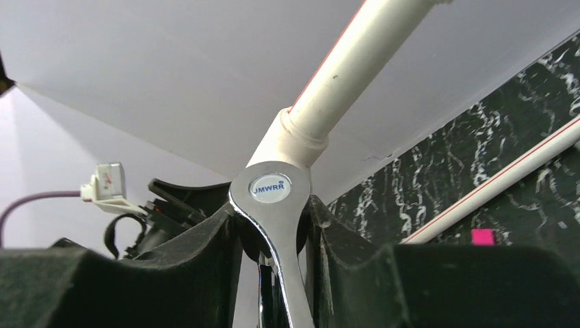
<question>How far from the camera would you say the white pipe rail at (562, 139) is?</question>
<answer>About 380 millimetres.</answer>
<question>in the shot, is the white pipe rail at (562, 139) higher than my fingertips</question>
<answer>Yes.</answer>
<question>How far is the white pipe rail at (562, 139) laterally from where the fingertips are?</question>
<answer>363 millimetres right.</answer>
